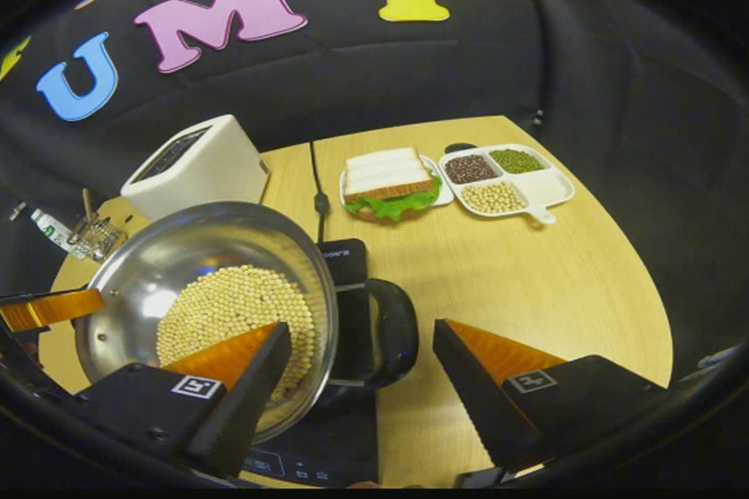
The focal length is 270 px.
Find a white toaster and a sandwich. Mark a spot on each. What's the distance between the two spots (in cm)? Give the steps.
White toaster: at (207, 168), depth: about 26.9 cm
Sandwich: at (390, 181), depth: about 26.5 cm
Difference across the image: about 20.8 cm
Depth difference = 26.9 - 26.5 = 0.4 cm
Total distance = sqrt(difference across the image^2 + depth difference^2) = sqrt(20.8^2 + 0.4^2) = 20.8 cm
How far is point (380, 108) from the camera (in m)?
0.553
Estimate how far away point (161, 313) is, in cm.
19.4
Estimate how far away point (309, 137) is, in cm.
61.4
